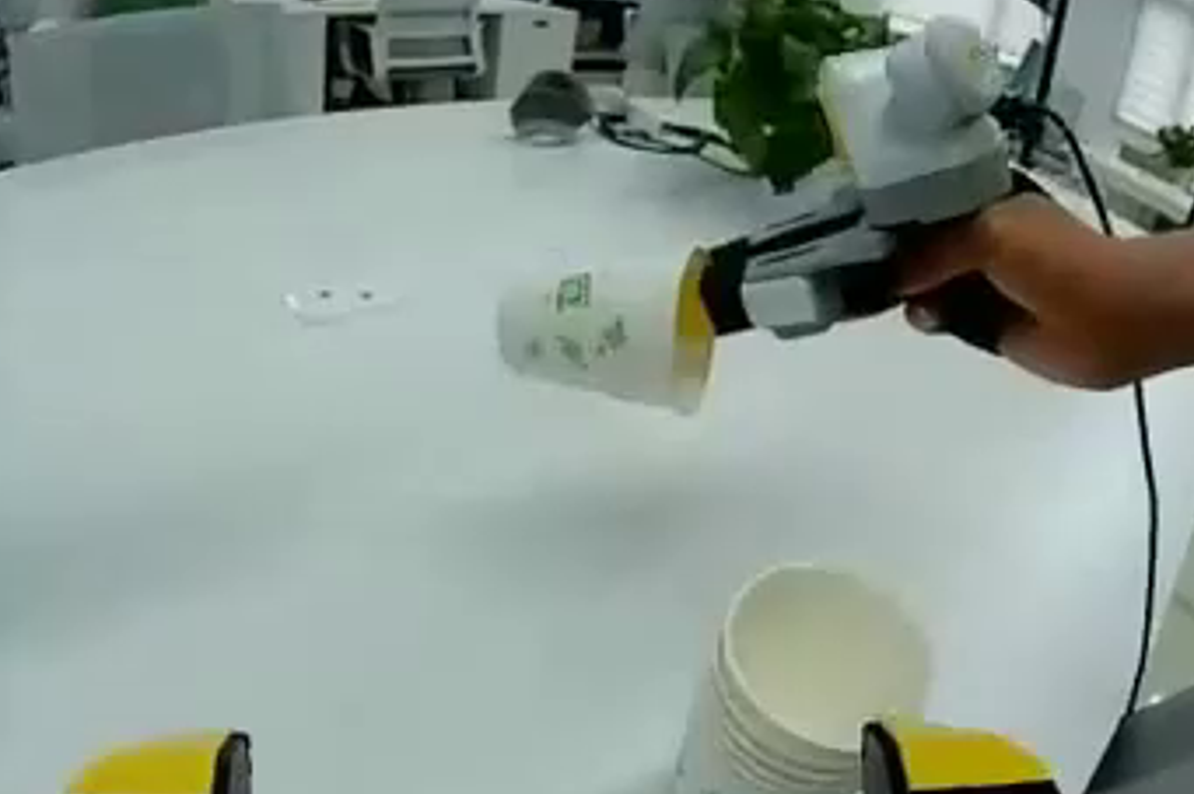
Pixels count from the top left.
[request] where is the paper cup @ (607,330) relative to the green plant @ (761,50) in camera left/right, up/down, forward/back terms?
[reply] left: 21.1cm, then down: 35.5cm, then back: 42.9cm
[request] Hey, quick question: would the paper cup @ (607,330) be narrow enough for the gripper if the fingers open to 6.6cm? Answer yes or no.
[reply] yes
